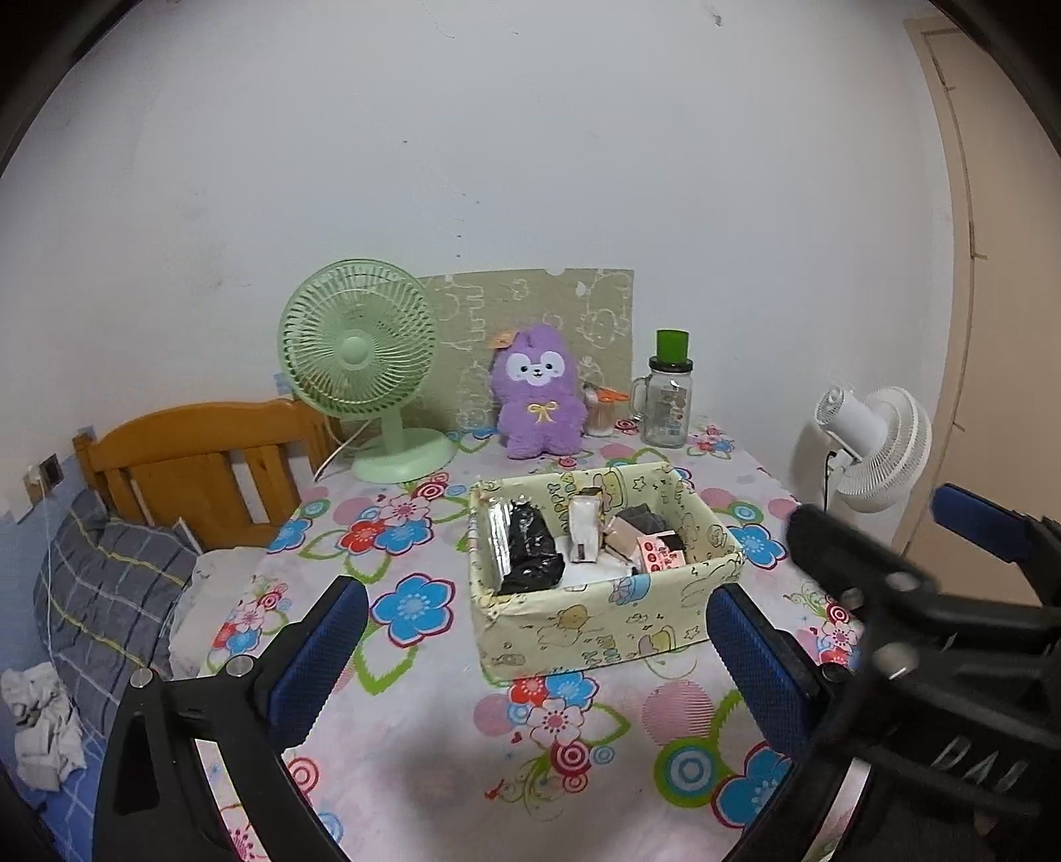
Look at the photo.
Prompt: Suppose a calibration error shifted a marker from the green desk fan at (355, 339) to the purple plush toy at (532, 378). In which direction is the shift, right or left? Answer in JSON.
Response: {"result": "right"}

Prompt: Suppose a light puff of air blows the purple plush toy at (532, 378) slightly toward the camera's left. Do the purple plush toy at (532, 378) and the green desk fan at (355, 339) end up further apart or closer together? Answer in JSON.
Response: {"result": "closer together"}

